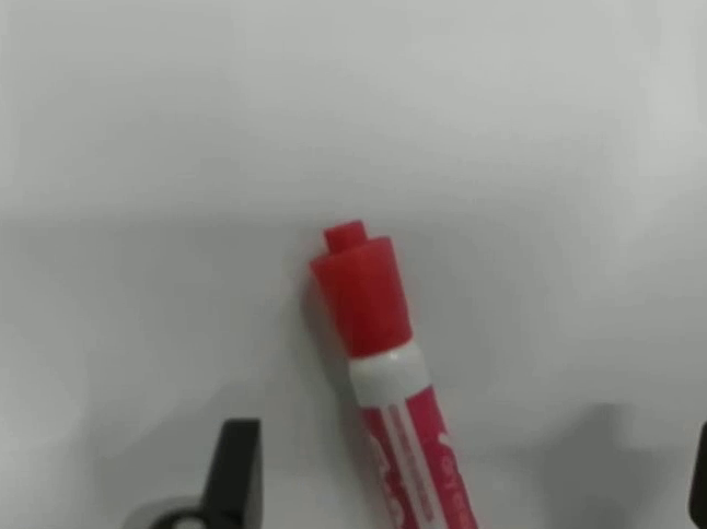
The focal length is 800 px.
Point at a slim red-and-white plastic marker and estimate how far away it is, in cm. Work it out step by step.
Position in the image: (358, 274)
Edge pixels: (370, 440), (442, 418)
Size in pixels = √((442 - 370)² + (440 - 418)²) = 75 px
Real size ≈ 1.7 cm
Distance from the camera = focal length × real size / size in pixels = 800 × 1.7 / 75 = 18.1 cm
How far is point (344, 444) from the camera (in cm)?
19.2
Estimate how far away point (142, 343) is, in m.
0.189
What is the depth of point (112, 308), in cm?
18.7
